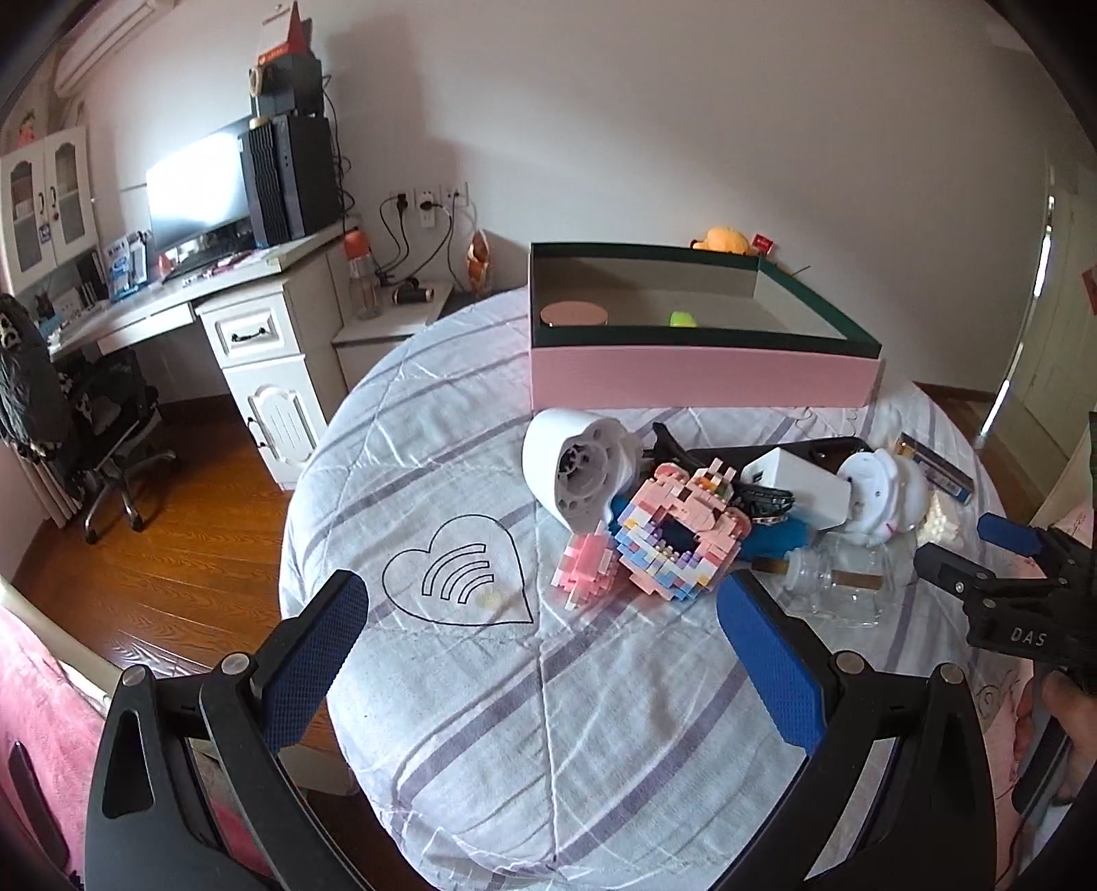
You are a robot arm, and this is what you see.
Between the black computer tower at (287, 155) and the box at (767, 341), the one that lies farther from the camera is the black computer tower.
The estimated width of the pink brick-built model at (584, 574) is 29 millimetres.
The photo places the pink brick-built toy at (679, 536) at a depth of 166 millimetres.
